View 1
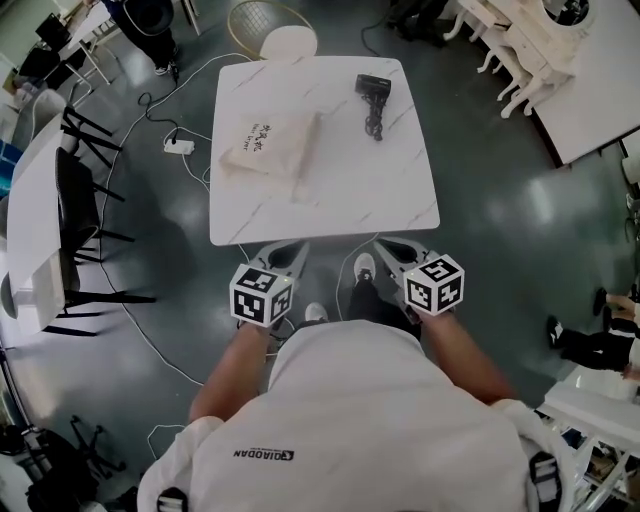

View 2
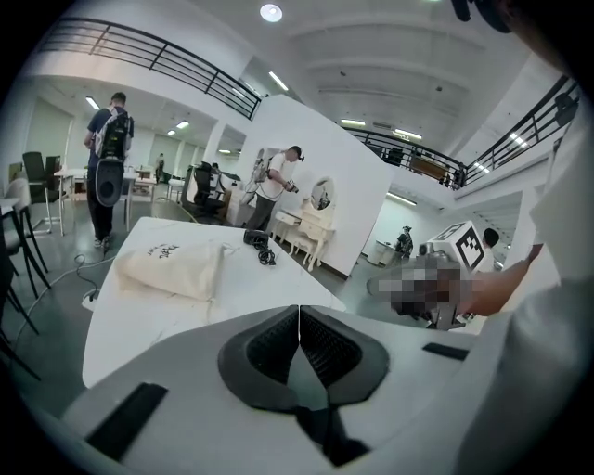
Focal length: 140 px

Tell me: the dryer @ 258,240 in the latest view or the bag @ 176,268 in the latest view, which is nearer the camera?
The bag

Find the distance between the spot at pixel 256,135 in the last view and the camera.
10.8 feet

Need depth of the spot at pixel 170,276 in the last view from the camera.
0.8 feet

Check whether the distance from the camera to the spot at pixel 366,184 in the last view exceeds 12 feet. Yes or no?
No

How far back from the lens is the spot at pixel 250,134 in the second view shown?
11.2 feet

